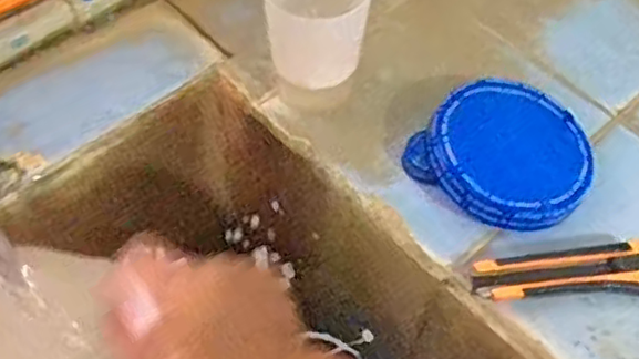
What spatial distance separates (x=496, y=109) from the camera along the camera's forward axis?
0.520m

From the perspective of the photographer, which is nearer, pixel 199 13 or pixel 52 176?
pixel 52 176

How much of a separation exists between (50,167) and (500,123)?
1.090 ft

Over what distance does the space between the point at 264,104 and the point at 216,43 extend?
0.251 ft

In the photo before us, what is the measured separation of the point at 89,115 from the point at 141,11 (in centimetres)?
11.5

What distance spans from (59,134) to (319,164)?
199mm

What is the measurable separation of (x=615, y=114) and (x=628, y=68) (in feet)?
0.187

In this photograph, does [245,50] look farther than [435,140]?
Yes

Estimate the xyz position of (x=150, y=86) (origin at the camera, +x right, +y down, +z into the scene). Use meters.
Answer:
(-0.136, -0.074, 0.577)

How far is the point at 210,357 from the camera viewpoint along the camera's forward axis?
14.07 inches

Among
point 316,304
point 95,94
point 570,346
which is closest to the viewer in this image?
point 570,346

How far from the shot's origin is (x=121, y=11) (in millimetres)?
610

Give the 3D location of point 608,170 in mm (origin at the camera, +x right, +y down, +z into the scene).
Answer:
(218, -7, 532)

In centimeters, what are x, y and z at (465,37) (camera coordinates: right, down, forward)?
(12.7, -12.4, 61.9)

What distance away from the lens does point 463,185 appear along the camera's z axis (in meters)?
0.486

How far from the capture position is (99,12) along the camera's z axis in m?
0.598

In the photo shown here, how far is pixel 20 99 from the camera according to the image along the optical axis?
55.4 centimetres

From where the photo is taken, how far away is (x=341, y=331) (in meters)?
0.640

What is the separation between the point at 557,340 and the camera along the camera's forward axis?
0.456 m

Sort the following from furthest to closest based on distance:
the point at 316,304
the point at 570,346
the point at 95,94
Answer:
the point at 316,304
the point at 95,94
the point at 570,346

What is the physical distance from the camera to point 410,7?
635 mm

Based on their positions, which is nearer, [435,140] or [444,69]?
[435,140]

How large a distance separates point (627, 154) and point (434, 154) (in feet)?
0.520
